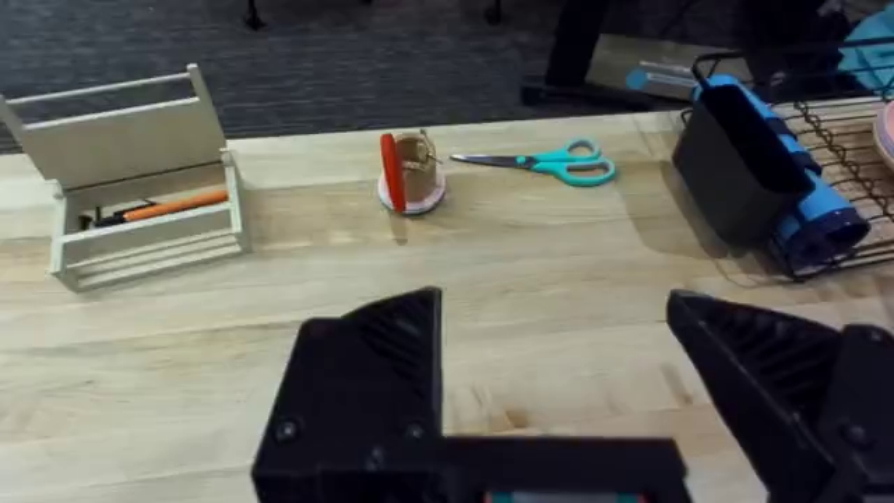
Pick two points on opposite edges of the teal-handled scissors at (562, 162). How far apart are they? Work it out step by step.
Actual size: about 18.1 cm
Endpoints: (470, 162), (612, 162)
Apparent size = 612 - 470 = 142 px
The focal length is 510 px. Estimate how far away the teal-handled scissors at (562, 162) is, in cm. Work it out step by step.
Depth = focal length * actual size / apparent size = 510 * 18.1 / 142 = 65.0 cm
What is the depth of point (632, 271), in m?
0.574
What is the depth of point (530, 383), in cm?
50.1
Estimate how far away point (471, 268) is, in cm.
56.9
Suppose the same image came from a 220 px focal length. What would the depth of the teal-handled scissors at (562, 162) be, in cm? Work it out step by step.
Depth = focal length * actual size / apparent size = 220 * 18.1 / 142 = 28.0 cm
